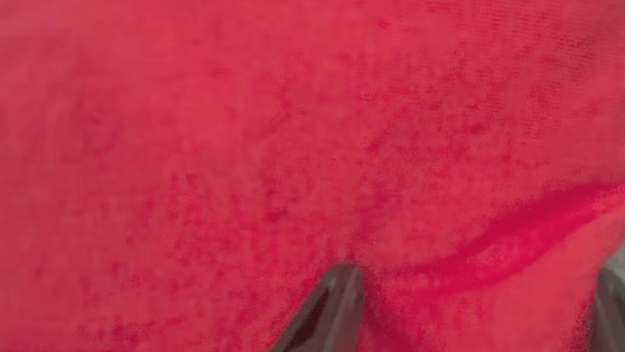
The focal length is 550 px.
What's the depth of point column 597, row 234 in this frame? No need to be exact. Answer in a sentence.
Seen from the camera, point column 597, row 234 lies at a depth of 9 centimeters.
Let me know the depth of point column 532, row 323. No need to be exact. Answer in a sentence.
Point column 532, row 323 sits 8 centimeters from the camera.
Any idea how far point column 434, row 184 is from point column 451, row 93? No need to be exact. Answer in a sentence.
Point column 451, row 93 lies at a distance from point column 434, row 184 of about 2 centimeters.
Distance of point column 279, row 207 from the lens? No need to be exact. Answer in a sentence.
From the lens, point column 279, row 207 is about 11 centimeters away.
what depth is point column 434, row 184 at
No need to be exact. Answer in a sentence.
Point column 434, row 184 has a depth from the camera of 10 centimeters.
